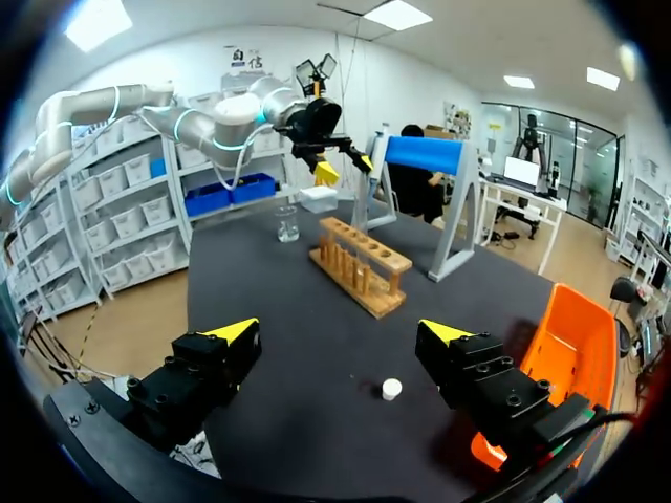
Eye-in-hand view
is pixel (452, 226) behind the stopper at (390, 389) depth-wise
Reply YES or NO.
YES.
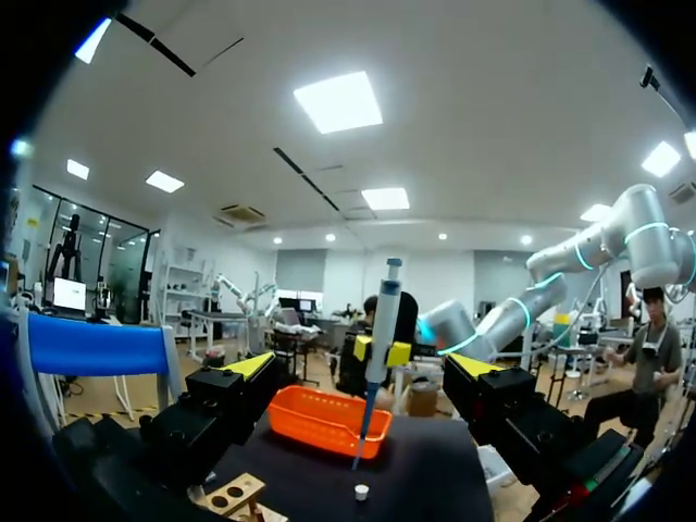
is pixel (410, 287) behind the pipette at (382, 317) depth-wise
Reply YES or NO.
YES.
